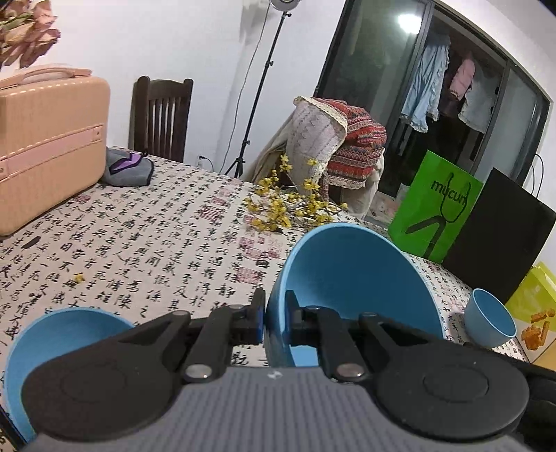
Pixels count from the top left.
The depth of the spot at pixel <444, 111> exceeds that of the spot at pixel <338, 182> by 43.9in.
